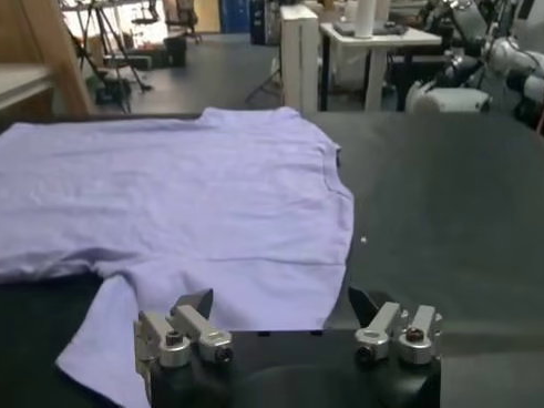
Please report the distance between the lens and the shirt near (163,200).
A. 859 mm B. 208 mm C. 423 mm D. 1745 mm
C
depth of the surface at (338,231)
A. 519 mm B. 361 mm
B
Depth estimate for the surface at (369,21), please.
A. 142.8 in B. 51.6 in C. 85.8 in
B
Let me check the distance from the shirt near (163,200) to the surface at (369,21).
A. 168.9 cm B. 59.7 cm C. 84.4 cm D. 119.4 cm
D
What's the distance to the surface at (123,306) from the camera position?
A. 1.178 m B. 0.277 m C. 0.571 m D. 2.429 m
B
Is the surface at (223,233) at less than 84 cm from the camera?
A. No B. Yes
B
